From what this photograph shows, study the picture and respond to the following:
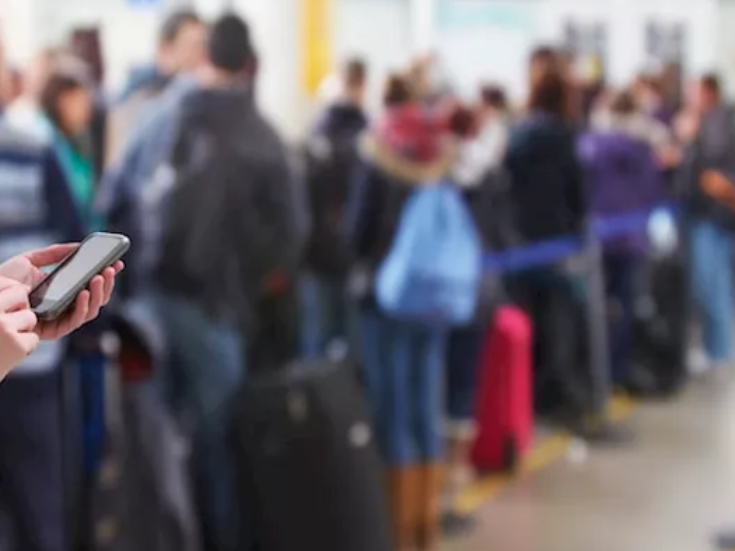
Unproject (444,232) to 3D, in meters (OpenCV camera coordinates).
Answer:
(0.27, -0.15, 5.58)

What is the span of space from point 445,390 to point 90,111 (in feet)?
6.24

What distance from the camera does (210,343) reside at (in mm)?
4679

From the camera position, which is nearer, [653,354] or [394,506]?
[394,506]

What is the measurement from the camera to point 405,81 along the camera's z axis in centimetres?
605

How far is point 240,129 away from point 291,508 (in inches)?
44.3

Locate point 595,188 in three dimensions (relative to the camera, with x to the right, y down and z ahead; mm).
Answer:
(1145, -440, 8096)

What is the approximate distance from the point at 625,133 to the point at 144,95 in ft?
9.65

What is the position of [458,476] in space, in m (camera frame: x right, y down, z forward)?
(0.39, 0.87, 6.94)

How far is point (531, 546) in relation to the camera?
5.89 m

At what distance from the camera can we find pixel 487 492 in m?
6.65

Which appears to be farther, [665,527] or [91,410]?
[665,527]

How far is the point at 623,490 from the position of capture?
6722 millimetres

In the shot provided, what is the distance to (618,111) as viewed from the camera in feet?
27.1

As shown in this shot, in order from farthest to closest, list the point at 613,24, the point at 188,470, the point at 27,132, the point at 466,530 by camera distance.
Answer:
the point at 613,24
the point at 466,530
the point at 188,470
the point at 27,132

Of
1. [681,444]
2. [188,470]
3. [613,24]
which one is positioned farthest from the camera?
[613,24]

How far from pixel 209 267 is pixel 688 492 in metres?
2.88

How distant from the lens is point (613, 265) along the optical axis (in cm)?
838

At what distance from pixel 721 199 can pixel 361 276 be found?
3.71 m

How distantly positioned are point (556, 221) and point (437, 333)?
1.80 metres

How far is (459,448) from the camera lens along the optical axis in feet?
24.1

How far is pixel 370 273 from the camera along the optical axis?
5.77 meters

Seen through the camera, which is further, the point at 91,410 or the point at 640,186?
the point at 640,186
